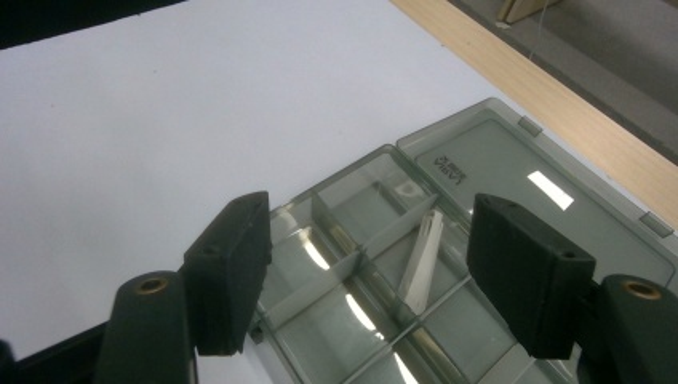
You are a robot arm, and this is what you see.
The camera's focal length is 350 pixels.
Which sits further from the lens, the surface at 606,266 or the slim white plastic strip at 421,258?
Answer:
the surface at 606,266
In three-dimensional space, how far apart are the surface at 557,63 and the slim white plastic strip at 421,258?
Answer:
around 63.4 inches
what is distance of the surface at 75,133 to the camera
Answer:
around 10.7 inches
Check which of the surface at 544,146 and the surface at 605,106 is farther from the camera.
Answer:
the surface at 605,106
